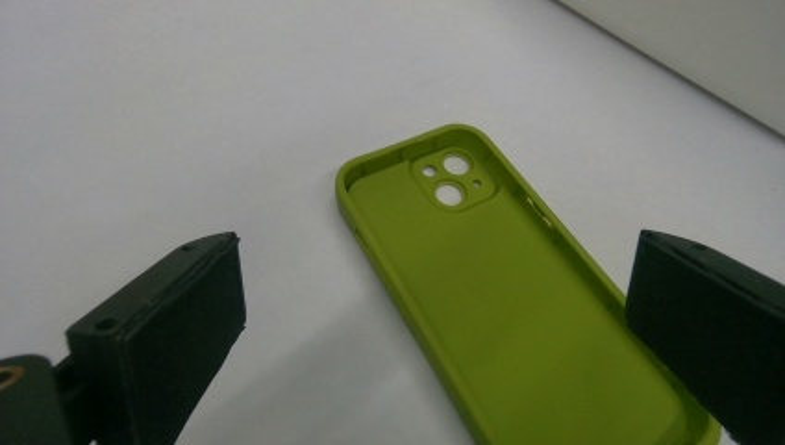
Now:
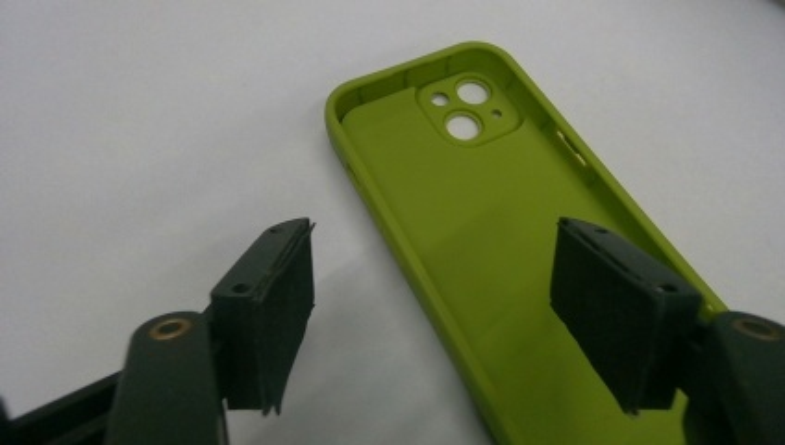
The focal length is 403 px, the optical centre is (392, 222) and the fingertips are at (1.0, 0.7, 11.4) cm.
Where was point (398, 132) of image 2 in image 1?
[396, 199]
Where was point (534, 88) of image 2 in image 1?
[506, 162]
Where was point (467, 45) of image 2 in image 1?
[451, 127]
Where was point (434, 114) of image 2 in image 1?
[425, 183]
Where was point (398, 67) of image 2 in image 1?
[395, 146]
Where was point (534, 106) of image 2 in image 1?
[507, 176]
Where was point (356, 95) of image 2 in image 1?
[360, 169]
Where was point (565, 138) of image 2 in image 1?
[534, 203]
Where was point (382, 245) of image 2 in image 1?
[385, 296]
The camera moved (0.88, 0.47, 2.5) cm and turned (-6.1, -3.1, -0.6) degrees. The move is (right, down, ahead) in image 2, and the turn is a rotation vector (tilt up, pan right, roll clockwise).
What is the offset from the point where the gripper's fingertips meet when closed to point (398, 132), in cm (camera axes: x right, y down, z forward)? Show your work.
In image 1: (396, 199)
Lens distortion: small
Without the rotation = (396, 199) rotated by (6.1, 3.1, 0.6) degrees = (419, 156)
Parallax in y = 156 - 132 = 24 px
Pixels from centre = 156 - 222 = -66 px
Depth = (focal length * move down - pixels from centre * move ahead) / parallax = (403 * 0.47 - (-66) * 2.5) / 24 = (189.41 - (-165)) / 24 = 354.41 / 24 = 14.8 cm
Right of the camera = (x - centre x) * depth / focal length = (398 - 392) * 14.8 / 403 = 0.2 cm
Down from the camera = (y - centre y) * depth / focal length = (132 - 222) * 14.8 / 403 = -3.3 cm
Offset = (right, down, depth) - fingertips = (0.2, -3.3, 14.8) - (1.0, 0.7, 11.4) = (-0.8, -4.0, 3.4) cm
Between the fingers? no
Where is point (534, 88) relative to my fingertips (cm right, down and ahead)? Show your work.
In image 1: (506, 162)
Lens distortion: small
Without the rotation = (506, 162) rotated by (6.1, 3.1, 0.6) degrees = (534, 117)
Parallax in y = 117 - 88 = 29 px
Pixels from centre = 117 - 222 = -105 px
Depth = (focal length * move down - pixels from centre * move ahead) / parallax = (403 * 0.47 - (-105) * 2.5) / 29 = (189.41 - (-262.5)) / 29 = 451.91 / 29 = 15.6 cm
Right of the camera = (x - centre x) * depth / focal length = (534 - 392) * 15.6 / 403 = 5.5 cm
Down from the camera = (y - centre y) * depth / focal length = (88 - 222) * 15.6 / 403 = -5.2 cm
Offset = (right, down, depth) - fingertips = (5.5, -5.2, 15.6) - (1.0, 0.7, 11.4) = (4.5, -5.9, 4.2) cm
Between the fingers? no
